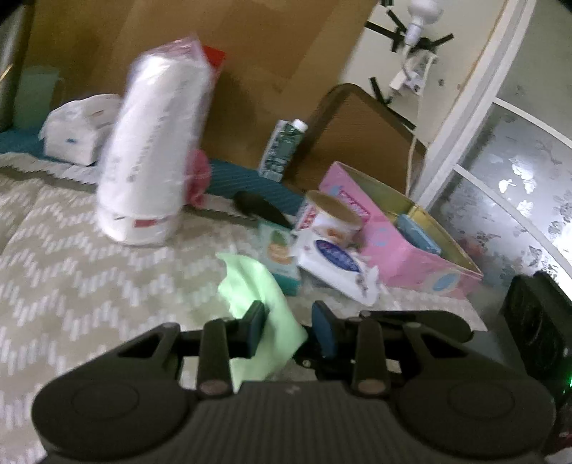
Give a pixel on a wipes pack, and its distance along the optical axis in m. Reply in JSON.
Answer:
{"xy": [336, 264], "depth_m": 0.285}

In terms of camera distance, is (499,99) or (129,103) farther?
(499,99)

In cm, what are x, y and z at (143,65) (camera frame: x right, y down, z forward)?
(-10.2, -12.3, 13.0)

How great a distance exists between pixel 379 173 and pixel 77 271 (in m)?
0.648

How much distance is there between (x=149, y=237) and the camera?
199 mm

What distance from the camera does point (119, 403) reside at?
4.5cm

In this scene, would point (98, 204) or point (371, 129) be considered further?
point (371, 129)

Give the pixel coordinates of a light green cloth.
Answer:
(259, 296)

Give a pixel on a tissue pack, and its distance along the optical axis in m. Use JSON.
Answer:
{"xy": [79, 136], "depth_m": 0.216}

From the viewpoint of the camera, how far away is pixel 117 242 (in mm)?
190

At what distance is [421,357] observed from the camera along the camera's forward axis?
0.069 metres

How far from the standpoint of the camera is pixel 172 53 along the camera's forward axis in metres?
0.138

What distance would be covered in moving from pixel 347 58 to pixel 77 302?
23.43 inches

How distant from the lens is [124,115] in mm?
143

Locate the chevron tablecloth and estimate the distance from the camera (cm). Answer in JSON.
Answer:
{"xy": [72, 271], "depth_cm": 14.4}

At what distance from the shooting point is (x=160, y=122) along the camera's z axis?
0.155 meters

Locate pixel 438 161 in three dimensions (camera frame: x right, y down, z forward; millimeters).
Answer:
(444, -256, 698)

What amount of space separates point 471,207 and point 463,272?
0.343m

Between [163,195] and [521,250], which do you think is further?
[521,250]

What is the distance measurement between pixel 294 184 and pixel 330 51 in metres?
0.298

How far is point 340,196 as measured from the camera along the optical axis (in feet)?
1.599
